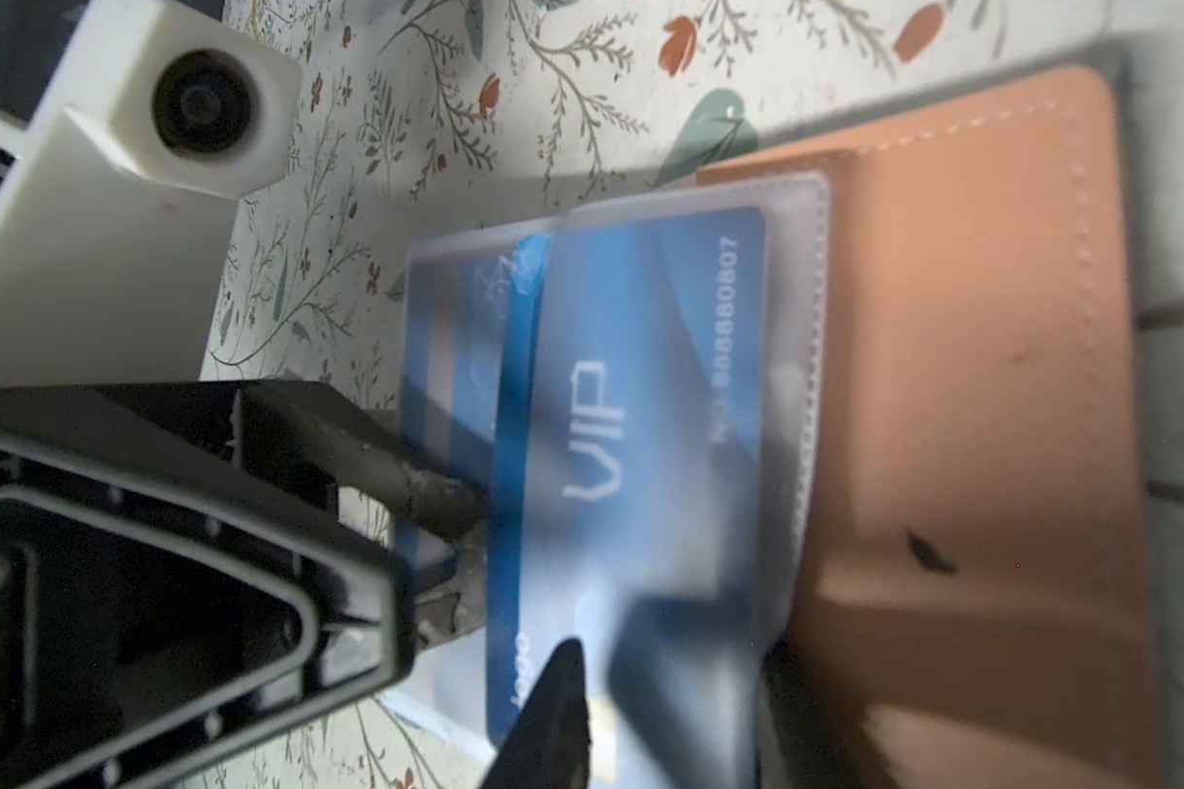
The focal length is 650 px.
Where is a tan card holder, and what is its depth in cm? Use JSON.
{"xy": [985, 672], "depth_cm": 7.4}
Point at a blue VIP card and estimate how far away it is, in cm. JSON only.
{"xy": [631, 362], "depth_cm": 9.9}
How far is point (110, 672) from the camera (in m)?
0.109
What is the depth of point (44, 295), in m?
0.129
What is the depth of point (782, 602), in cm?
8.6
